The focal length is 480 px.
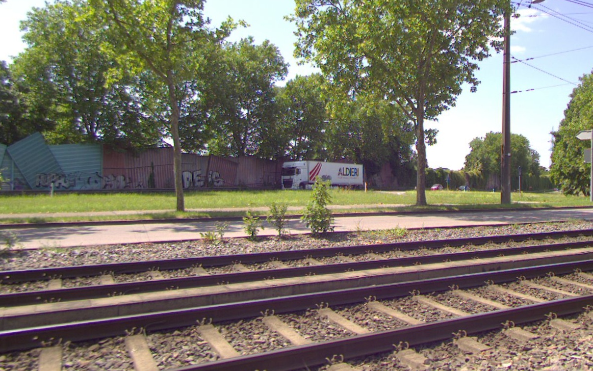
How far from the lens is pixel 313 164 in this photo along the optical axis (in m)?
65.2

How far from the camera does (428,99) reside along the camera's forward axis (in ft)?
80.9

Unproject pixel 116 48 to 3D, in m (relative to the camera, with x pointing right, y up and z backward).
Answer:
(-6.26, 4.63, -17.38)

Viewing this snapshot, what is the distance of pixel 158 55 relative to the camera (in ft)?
64.7

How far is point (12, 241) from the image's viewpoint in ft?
35.6

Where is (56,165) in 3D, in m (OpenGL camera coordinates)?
(-21.08, 1.73, -44.66)

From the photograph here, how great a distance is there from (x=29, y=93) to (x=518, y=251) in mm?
44972

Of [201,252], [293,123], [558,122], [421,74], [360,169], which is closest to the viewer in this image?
[201,252]

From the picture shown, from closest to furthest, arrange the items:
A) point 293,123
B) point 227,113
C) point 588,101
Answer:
point 588,101 < point 227,113 < point 293,123

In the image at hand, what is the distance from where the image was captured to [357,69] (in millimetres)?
24797

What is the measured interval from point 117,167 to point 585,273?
1866 inches

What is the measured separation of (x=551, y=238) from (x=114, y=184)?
44756 millimetres

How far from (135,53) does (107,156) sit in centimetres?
3285

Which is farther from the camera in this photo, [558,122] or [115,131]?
[558,122]

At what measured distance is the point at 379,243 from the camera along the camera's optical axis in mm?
9631

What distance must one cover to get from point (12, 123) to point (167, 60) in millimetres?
33146

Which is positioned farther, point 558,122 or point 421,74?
point 558,122

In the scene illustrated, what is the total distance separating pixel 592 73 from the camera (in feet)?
152

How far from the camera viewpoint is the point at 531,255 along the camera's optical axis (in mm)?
8049

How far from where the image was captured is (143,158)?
167ft

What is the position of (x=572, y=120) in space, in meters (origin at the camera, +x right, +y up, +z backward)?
(29.28, 6.57, -48.76)

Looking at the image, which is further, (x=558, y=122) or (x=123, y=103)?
(x=558, y=122)

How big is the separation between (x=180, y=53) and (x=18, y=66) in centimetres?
3328
